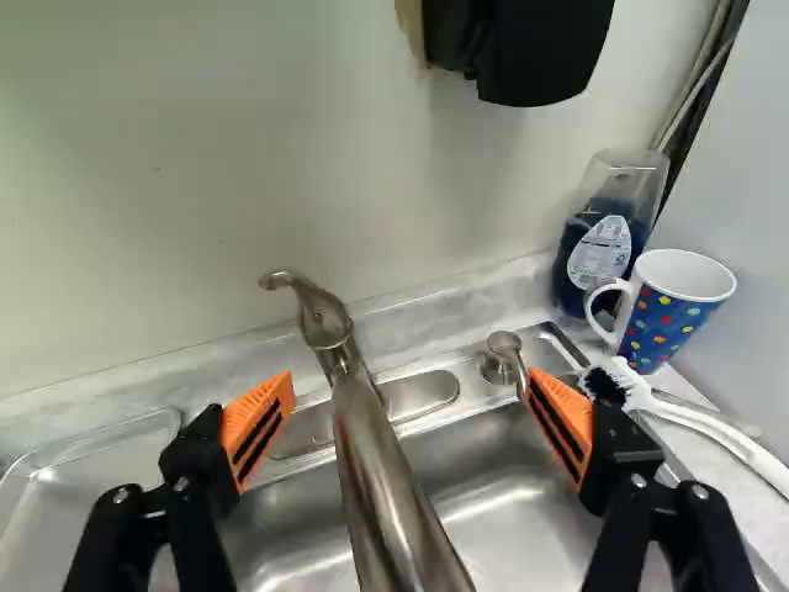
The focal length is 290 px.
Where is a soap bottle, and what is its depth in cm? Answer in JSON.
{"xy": [593, 248], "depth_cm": 35.6}
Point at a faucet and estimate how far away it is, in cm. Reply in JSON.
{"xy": [379, 487], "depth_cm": 14.1}
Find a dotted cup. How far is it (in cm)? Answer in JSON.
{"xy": [671, 323], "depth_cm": 30.8}
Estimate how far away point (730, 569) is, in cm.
7.5
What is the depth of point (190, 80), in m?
0.221
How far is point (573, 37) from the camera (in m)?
0.187
